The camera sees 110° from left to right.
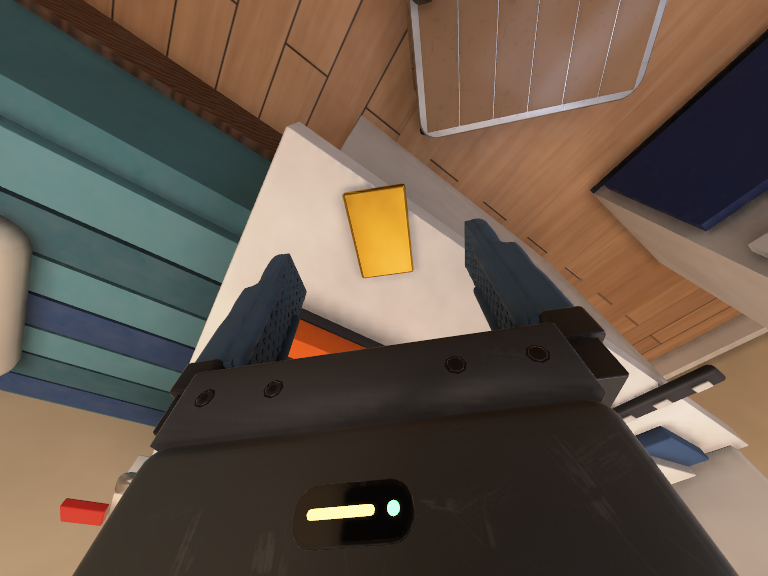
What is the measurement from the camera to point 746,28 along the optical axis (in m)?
0.740

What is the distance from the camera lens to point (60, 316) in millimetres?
593

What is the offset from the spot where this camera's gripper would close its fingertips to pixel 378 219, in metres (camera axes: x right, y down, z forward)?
(-0.002, -0.046, 0.091)

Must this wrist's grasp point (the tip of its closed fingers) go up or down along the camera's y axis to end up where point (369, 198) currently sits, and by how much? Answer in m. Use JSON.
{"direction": "up", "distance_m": 0.061}

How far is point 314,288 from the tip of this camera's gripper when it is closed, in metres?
0.161

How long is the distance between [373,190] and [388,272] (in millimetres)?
84

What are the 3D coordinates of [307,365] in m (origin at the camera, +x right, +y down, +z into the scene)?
(-0.019, 0.020, 0.068)

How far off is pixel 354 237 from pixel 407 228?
0.165 ft

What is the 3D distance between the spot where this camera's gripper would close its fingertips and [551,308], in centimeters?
9.2

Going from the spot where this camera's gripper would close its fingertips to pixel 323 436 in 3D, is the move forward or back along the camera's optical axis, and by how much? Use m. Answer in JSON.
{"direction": "back", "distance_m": 0.100}

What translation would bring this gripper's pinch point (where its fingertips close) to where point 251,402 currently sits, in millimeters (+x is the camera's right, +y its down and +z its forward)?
(-28, 43, -90)

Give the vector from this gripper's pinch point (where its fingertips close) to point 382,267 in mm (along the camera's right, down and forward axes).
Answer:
(1, -4, 121)

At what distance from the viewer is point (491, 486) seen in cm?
4.1

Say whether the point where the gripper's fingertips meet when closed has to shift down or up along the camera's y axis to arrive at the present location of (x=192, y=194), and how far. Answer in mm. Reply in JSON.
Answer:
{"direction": "up", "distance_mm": 146}

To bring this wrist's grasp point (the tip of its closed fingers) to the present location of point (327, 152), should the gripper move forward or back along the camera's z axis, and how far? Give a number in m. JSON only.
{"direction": "forward", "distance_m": 0.067}

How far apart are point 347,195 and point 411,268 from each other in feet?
0.312

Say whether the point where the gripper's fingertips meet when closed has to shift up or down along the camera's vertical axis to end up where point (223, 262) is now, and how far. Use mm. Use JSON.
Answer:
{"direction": "up", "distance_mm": 33}

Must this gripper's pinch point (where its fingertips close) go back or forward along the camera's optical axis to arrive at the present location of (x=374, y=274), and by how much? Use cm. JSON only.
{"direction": "forward", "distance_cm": 12.6}

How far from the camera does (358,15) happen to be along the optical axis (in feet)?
2.330

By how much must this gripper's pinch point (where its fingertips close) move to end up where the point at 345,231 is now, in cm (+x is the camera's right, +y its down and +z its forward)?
(-3.4, -3.7, 10.4)
